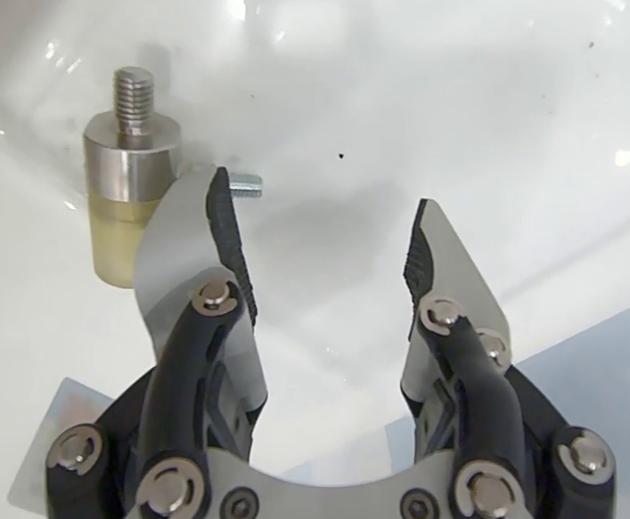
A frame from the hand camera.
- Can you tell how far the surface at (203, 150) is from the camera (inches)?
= 4.8
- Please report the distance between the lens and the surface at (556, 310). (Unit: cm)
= 18.0
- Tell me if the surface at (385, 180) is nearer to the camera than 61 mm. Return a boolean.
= False
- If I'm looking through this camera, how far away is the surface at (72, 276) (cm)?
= 15.1
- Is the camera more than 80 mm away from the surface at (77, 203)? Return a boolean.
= True
